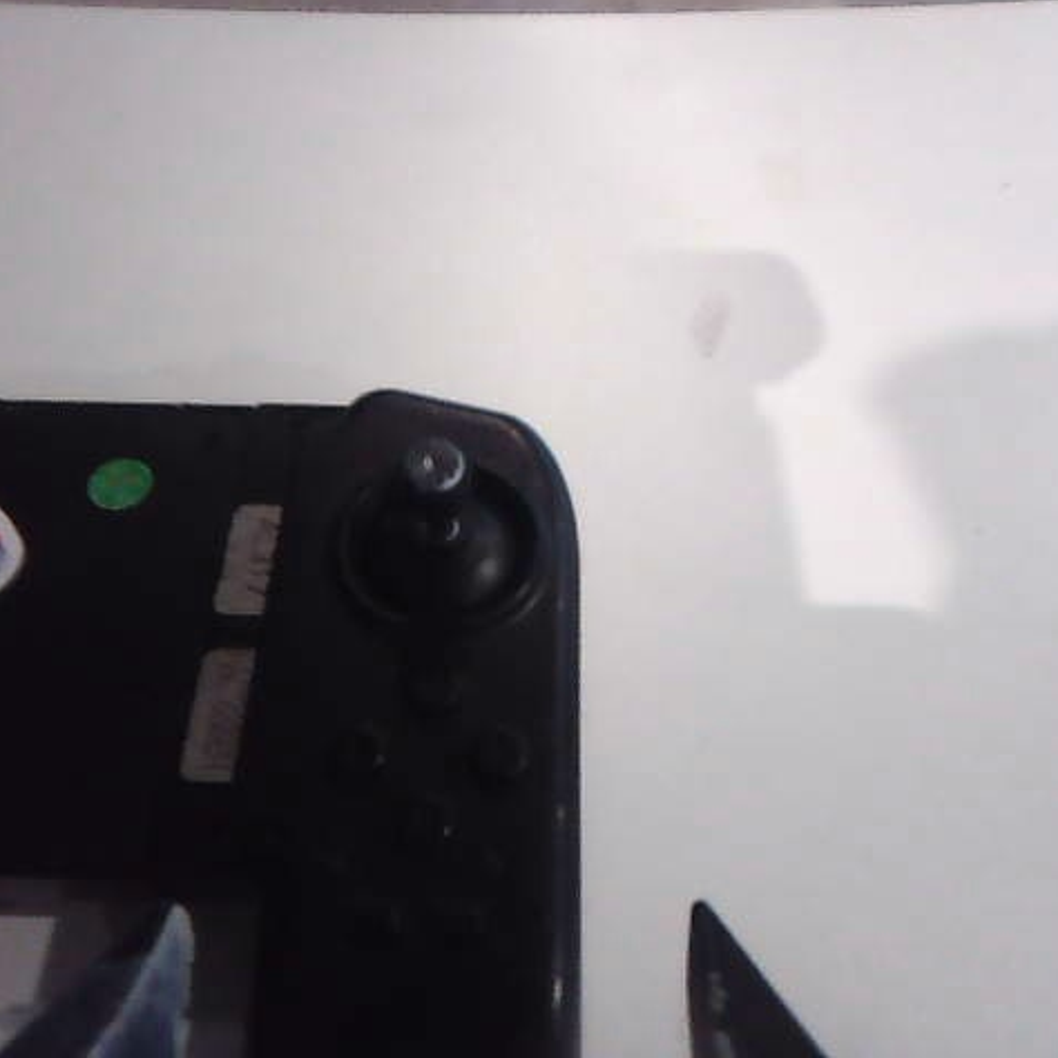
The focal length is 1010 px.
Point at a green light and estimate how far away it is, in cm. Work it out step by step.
Location: (121, 483)
Endpoints: (88, 484), (152, 484)
Size in the image = 152 - 88 = 64 px
Real size ~ 1.0 cm
Distance = focal length * real size / size in the image = 1010 * 1.0 / 64 = 15.8 cm
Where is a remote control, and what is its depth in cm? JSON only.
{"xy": [150, 646], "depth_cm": 15.0}
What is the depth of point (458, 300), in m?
0.224
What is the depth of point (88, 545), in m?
0.159
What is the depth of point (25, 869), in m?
0.135
